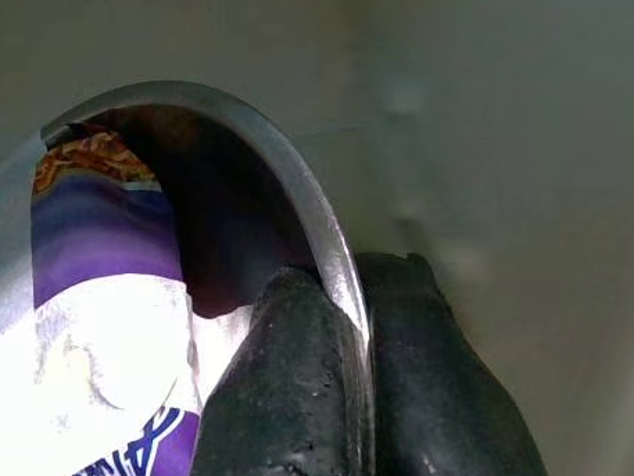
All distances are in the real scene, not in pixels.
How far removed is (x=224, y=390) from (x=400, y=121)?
26.0 cm

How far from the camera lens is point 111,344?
103mm

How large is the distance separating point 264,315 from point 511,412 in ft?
0.107

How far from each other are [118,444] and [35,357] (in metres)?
0.026

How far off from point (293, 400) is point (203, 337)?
0.073 m

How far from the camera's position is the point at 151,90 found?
0.426ft

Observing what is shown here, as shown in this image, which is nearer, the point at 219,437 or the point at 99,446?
the point at 219,437

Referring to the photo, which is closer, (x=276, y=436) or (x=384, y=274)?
(x=276, y=436)

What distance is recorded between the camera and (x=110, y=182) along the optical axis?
0.127m

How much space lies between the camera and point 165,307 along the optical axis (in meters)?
0.109

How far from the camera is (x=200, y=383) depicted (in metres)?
0.109

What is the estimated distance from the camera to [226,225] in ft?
0.455

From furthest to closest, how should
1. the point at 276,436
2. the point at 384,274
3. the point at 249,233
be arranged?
the point at 249,233 > the point at 384,274 > the point at 276,436

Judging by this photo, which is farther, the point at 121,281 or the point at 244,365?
the point at 121,281

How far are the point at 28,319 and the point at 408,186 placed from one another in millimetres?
226

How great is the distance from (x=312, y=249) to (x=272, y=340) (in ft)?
0.071

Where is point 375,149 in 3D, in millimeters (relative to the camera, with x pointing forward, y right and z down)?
(324, 33, -51)

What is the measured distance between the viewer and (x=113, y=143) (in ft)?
0.443

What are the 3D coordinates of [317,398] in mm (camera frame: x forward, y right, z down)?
(62, 0, 18)

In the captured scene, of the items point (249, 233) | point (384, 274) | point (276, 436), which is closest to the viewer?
point (276, 436)

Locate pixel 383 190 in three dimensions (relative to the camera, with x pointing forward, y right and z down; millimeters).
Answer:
(320, 37, -27)

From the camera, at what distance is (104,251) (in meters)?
0.112

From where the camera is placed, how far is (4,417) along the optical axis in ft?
0.336
